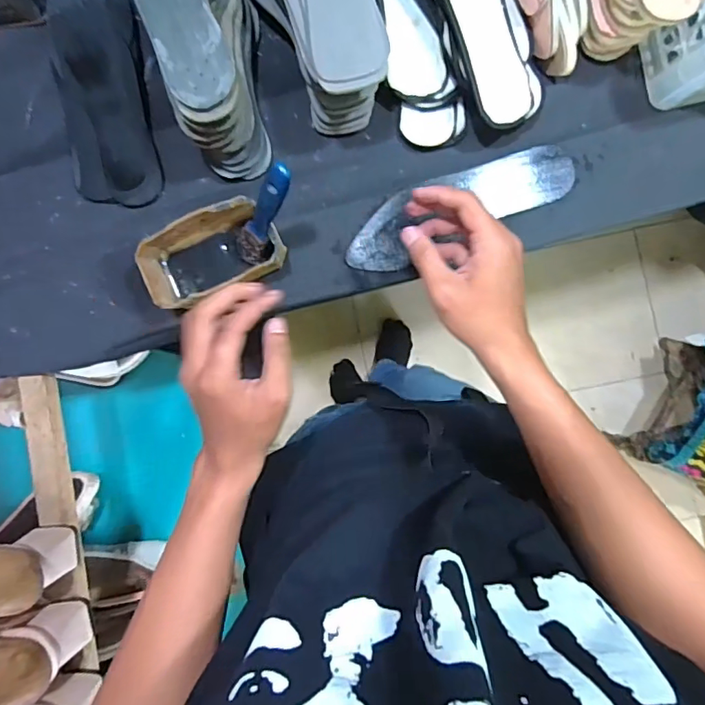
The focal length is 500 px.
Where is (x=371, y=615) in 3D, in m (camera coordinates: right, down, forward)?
(0.010, 0.150, 0.310)

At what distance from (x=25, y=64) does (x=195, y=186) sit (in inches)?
8.91

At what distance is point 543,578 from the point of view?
1.087ft

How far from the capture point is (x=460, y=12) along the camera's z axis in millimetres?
416

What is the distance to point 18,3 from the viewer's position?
0.444 metres

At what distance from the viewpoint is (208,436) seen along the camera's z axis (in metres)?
0.416

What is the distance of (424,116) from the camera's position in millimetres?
488

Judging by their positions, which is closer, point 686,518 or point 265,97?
point 265,97

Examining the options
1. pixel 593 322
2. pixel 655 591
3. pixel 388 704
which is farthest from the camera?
pixel 593 322

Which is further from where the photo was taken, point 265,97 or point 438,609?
point 265,97

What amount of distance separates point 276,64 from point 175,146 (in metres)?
0.144

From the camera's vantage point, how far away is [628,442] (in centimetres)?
122.8

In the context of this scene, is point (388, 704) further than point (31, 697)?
No

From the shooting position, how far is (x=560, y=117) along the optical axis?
0.495 meters

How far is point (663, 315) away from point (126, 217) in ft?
4.503

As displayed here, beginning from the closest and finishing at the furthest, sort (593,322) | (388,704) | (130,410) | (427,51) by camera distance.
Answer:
(388,704), (427,51), (130,410), (593,322)

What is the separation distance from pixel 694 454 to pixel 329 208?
0.986 meters

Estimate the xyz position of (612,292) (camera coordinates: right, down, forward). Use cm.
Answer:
(70.3, -17.2, 136.0)

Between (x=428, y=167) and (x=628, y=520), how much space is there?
0.355 metres

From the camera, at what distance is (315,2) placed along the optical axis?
0.385m

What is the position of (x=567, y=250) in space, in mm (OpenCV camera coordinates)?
(596, -293, 1376)

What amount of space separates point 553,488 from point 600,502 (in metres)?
0.033

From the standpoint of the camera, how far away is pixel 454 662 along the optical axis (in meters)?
0.240
